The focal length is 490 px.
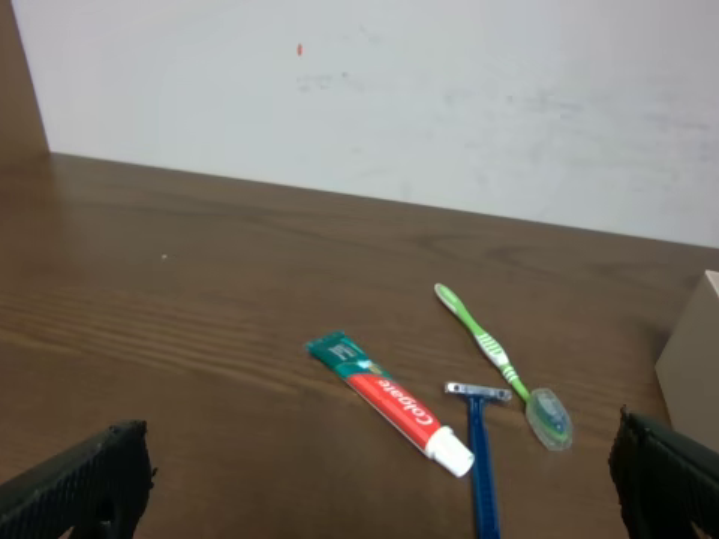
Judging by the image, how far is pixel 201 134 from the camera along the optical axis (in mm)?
633

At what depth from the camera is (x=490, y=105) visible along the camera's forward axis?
1.805ft

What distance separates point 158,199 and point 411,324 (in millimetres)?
355

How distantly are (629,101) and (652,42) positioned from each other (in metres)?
0.06

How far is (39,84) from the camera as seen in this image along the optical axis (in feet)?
2.10

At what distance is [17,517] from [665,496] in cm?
9.3

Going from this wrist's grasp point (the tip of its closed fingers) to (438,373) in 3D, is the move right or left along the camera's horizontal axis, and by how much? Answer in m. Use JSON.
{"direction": "right", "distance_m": 0.056}

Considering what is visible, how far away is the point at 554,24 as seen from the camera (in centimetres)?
49.8

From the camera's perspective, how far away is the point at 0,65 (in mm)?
600

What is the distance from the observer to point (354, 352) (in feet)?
1.14

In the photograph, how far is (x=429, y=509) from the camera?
26.2cm

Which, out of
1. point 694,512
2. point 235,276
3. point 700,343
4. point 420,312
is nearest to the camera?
point 694,512

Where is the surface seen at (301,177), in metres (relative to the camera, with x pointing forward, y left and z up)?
(0.639, 0.075, 0.120)

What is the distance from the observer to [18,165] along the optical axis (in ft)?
2.12

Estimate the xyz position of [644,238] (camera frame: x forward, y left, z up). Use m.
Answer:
(0.591, -0.354, 0.038)

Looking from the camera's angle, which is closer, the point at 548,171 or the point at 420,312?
the point at 420,312

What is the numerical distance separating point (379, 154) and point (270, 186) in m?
0.15

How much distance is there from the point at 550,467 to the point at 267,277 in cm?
28.1

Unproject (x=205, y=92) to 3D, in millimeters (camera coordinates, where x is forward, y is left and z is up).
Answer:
(604, 189, 219)

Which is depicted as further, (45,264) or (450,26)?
(450,26)

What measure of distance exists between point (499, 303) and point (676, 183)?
299 mm

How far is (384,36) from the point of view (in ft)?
1.75

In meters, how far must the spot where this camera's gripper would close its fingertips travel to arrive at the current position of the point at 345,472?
0.20

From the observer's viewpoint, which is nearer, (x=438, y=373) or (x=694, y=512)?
(x=694, y=512)

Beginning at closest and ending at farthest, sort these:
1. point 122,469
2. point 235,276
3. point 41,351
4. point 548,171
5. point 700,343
point 122,469 → point 700,343 → point 41,351 → point 235,276 → point 548,171

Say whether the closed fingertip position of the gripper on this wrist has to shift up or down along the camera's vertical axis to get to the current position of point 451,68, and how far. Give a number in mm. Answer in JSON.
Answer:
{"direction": "up", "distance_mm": 258}

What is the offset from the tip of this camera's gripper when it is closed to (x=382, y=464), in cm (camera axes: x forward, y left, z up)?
(19.0, -1.2, -8.1)
